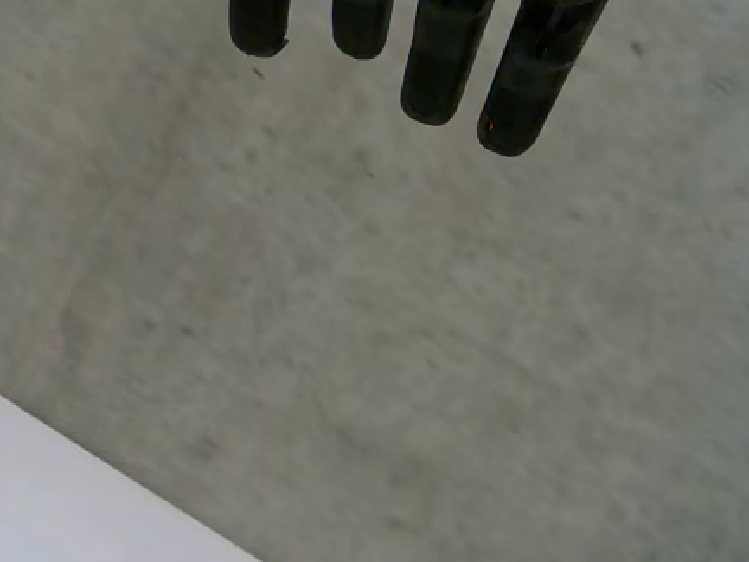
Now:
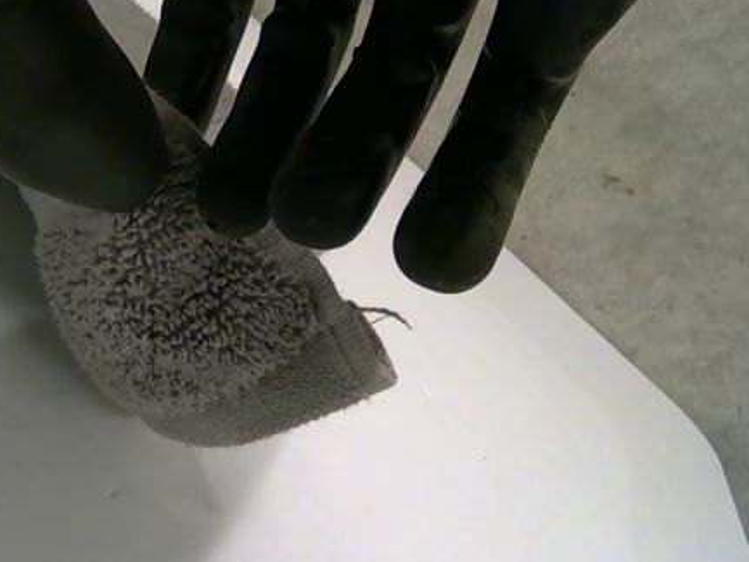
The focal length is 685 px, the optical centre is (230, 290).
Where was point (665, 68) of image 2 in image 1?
[407, 427]
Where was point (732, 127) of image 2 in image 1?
[474, 467]
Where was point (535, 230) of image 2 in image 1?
out of view
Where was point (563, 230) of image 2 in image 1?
out of view
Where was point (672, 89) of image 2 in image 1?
[418, 442]
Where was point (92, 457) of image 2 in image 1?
out of view
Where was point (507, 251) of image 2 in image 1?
out of view
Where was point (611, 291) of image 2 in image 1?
out of view
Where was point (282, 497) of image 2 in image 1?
out of view
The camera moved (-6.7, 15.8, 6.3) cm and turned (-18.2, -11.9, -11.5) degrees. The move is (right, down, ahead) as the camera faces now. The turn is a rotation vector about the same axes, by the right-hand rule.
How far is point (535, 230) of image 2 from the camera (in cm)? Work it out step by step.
Match in image 1: out of view, so can't triangulate
Depth by eye ≈ 64.8 cm
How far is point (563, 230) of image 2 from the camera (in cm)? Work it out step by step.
Match in image 1: out of view, so can't triangulate
Depth by eye ≈ 63.7 cm
